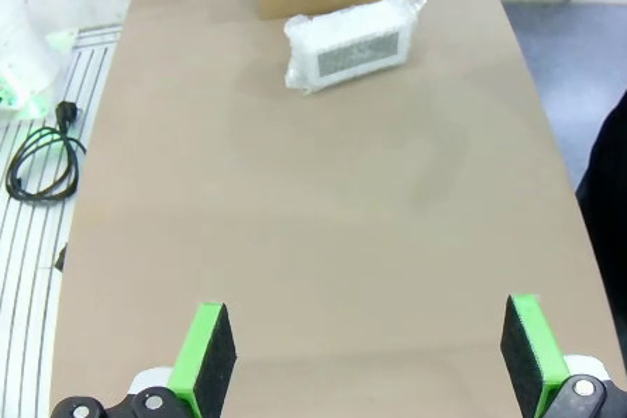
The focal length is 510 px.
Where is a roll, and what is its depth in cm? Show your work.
Location: (348, 41)
Opposite edges: (291, 57), (414, 27)
Span in pixels = √((414 − 291)² + (57 − 27)²) = 127 px
Real span ≈ 15.9 cm
Distance from the camera = focal length × real span / span in pixels = 510 × 15.9 / 127 = 63.9 cm
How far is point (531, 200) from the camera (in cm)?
56.2
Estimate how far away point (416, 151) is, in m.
0.602
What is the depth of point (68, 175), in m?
0.742
